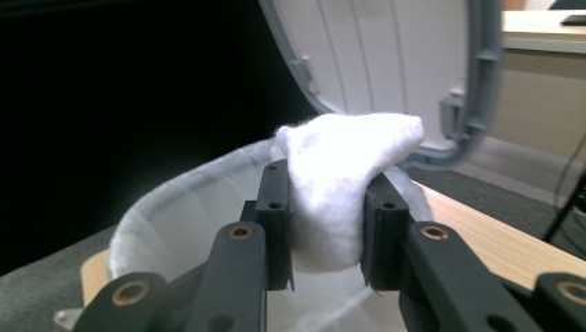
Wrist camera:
Question: Find the depth of pixel (509, 111). Say it as you would aloud.
Answer: forty-seven inches

Question: Find the depth of pixel (528, 33). Say it as you would aloud.
Answer: thirty-seven inches

Question: Find the depth of the wad at (339, 180). Say it as you would aloud.
Answer: three inches

Question: Find the depth of the lid at (386, 62). Say it as you would aloud.
Answer: eight inches

Question: Find the depth of pixel (518, 248). Say it as you would aloud.
Answer: eighteen inches

Question: Find the depth of pixel (561, 108). Say it as you would aloud.
Answer: forty-two inches

